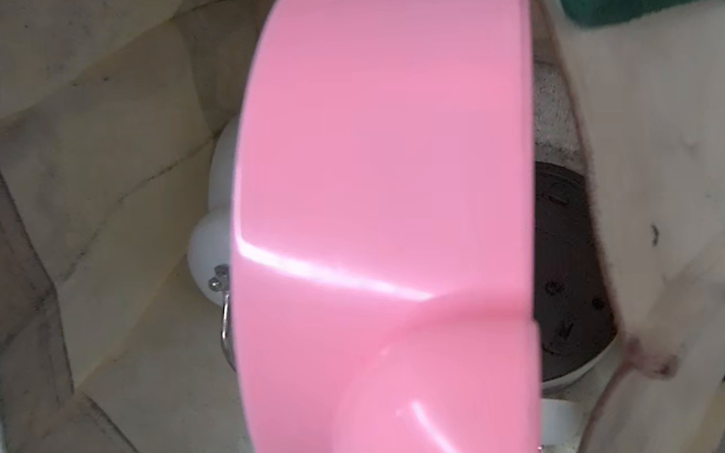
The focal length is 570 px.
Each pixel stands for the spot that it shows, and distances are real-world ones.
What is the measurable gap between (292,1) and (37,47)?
13.9 cm

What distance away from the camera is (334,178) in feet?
0.28

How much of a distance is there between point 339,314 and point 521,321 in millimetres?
25

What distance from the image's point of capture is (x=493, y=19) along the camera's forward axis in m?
0.09

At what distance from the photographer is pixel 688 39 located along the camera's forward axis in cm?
13.2

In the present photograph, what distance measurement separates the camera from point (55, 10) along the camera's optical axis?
20.8 centimetres

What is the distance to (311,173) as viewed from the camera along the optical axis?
0.09 m

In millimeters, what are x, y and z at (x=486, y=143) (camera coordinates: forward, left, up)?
(82, -18, 11)

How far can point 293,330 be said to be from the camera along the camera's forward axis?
0.09 metres

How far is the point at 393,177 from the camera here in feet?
0.28

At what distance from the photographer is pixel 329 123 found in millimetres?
90

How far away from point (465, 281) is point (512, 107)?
2.6 cm

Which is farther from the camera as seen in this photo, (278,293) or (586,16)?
(586,16)

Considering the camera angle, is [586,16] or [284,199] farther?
[586,16]

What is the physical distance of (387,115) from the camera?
8.8cm

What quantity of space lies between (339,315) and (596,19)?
3.27 inches

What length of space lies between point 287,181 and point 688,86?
0.11m

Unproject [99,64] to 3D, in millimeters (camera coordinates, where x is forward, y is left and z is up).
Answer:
(237, 89, 55)

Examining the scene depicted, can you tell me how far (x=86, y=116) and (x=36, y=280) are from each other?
5.9cm

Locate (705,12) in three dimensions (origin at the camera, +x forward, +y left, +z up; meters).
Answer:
(0.133, -0.091, 0.054)
